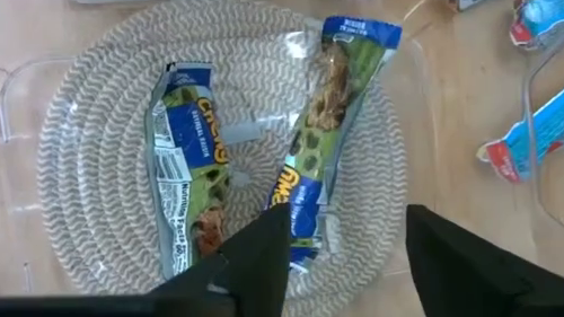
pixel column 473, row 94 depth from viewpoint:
21.6 cm
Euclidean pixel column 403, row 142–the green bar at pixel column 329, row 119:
6.1 cm
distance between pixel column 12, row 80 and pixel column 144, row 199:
9.0 cm
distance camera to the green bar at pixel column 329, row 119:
17.5 cm
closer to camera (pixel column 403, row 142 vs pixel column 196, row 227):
pixel column 196, row 227
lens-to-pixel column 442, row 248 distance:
7.7 cm
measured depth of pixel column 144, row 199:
19.9 cm
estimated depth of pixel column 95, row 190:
19.8 cm
